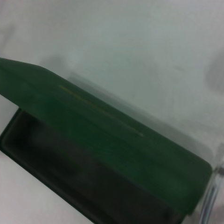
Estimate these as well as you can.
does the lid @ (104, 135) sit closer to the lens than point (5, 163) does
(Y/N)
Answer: Y
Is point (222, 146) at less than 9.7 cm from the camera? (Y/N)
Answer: N
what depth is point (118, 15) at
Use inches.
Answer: 9.8 in
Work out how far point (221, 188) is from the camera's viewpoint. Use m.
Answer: 0.198 m
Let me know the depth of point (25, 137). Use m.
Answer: 0.238 m
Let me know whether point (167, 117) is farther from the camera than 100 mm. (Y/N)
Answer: Y
